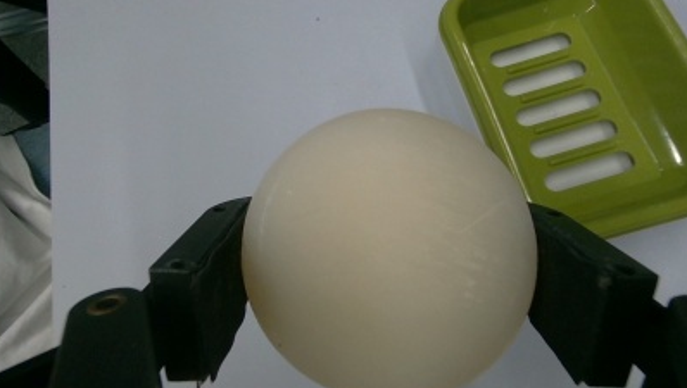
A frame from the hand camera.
Depth comparison of the cream soap at x=389, y=252 and the spot at pixel x=627, y=130: the farther is the spot at pixel x=627, y=130.
The real-world distance between the spot at pixel x=330, y=202 and the cream soap at x=389, y=252 is approximately 15 mm.
In camera coordinates, the spot at pixel x=349, y=169 has a depth of 75 mm.
